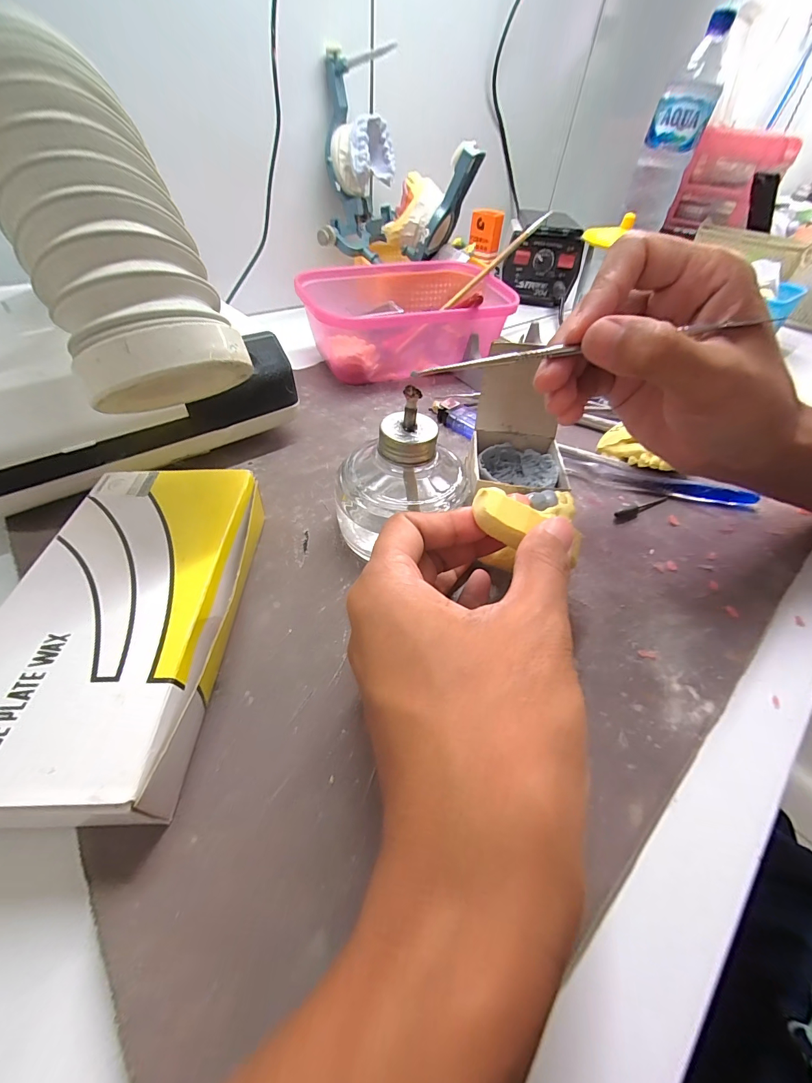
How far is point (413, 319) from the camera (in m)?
0.342
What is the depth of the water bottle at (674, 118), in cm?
64.1
